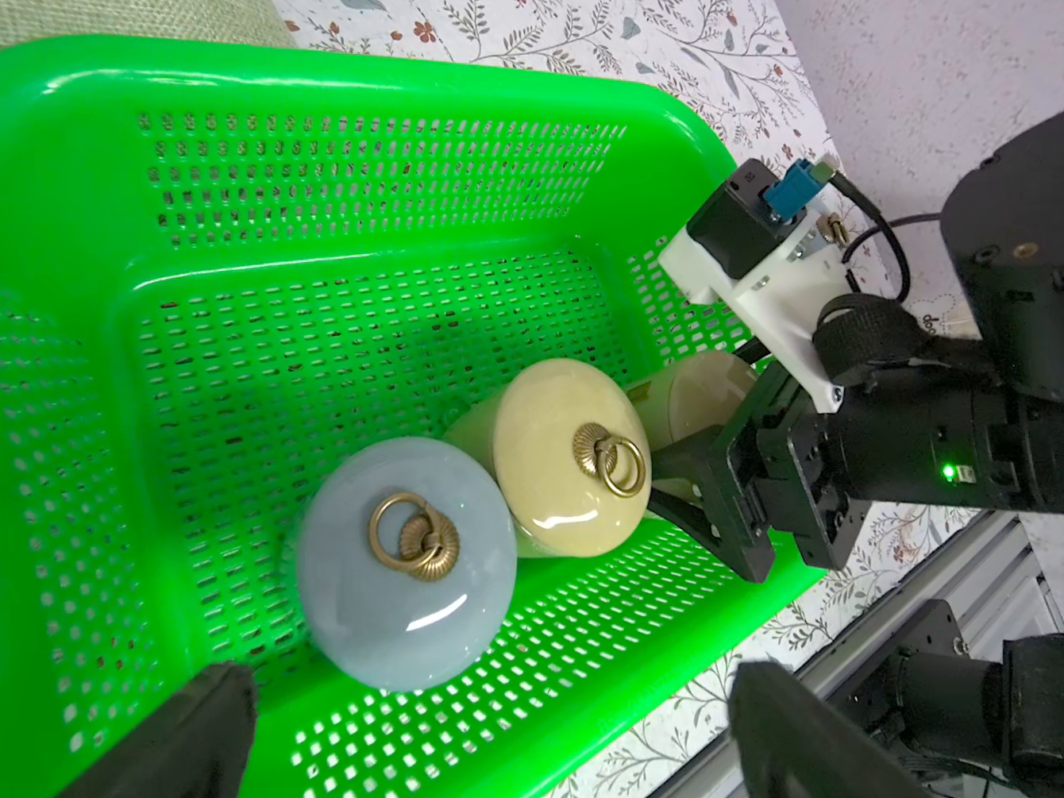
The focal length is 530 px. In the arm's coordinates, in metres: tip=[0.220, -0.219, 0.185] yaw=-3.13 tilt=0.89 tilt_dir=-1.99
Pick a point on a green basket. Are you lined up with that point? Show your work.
Green basket: pixel (217, 263)
Spot straight below the gripper: (391, 641)
Gap right in the picture ≈ -0.070 m
Gap up in the picture ≈ 0.152 m
Picture right, in the arm's axes = (cos(yaw), sin(yaw)) = (cos(-3.13), sin(-3.13)) = (-1.000, -0.012)
Picture up, in the arm's axes = (-sin(yaw), cos(yaw)) = (0.012, -1.000)
Move = gap right × picture right + gap up × picture up = -0.070 × (-1.000, -0.012) + 0.152 × (0.012, -1.000) = (0.072, -0.151) m
Goal = tip + move = (0.220, -0.219) + (0.072, -0.151) = (0.292, -0.370) m
Distance to move = √(0.072² + (-0.151)²) = 0.167 m
Lined up (within 0.02 m)? 0.167 ≥ 0.02, so no
